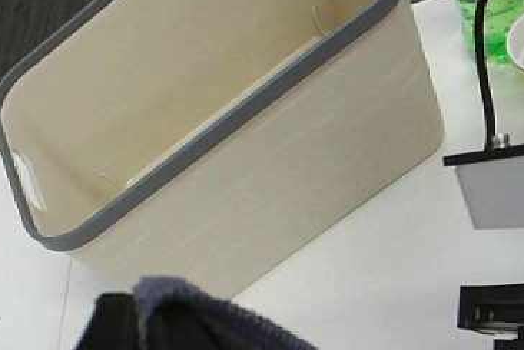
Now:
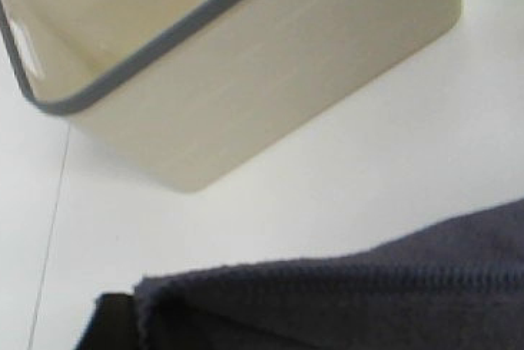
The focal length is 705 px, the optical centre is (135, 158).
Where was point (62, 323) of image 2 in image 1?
out of view
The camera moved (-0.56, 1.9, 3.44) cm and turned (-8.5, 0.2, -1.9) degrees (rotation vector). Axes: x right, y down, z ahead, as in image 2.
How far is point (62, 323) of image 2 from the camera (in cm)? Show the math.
In image 1: out of view, so can't triangulate
Depth by eye ≈ 64.7 cm
